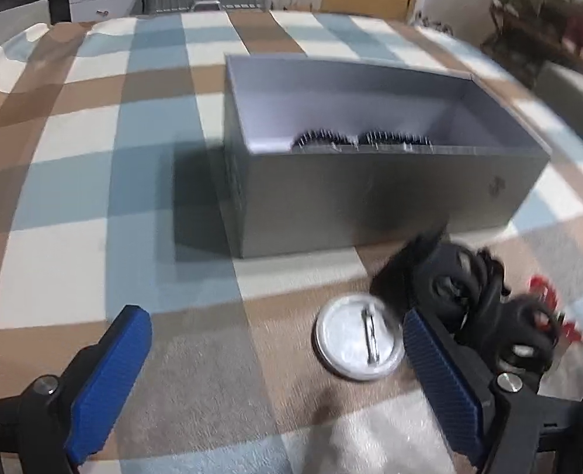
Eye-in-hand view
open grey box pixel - (370, 191)
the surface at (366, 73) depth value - 0.212 m.
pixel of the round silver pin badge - (360, 342)
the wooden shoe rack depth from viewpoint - Wooden shoe rack not visible.
